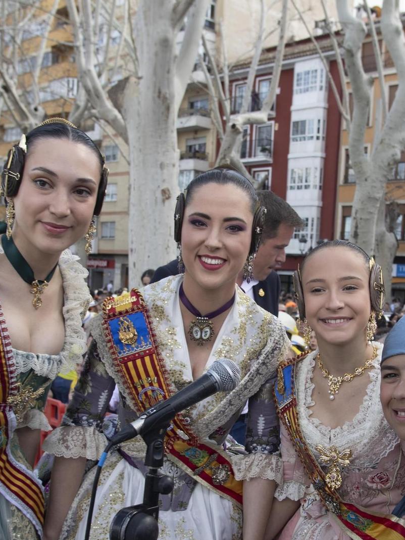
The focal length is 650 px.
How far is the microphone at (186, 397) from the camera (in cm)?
163.0
